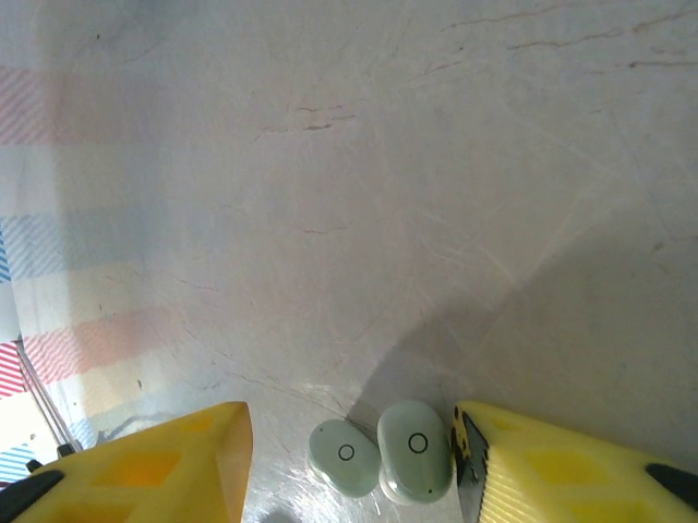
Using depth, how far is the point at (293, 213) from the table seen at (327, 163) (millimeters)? around 20 mm
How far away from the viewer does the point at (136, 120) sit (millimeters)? around 182 mm
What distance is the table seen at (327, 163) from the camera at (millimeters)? around 108 mm
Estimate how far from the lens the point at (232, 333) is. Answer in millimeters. around 159 mm
